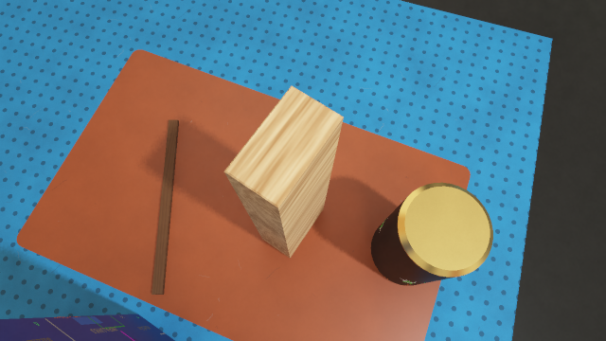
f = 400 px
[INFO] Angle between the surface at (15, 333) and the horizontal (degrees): 90
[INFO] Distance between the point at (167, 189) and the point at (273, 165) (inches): 9.5
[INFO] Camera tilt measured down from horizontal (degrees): 71
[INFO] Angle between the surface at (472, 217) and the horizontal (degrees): 0
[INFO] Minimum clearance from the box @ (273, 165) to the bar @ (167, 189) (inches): 3.6
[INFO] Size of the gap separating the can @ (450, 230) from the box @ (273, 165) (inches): 2.2
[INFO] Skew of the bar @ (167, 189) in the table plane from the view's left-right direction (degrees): 89
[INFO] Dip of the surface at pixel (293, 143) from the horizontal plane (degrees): 0
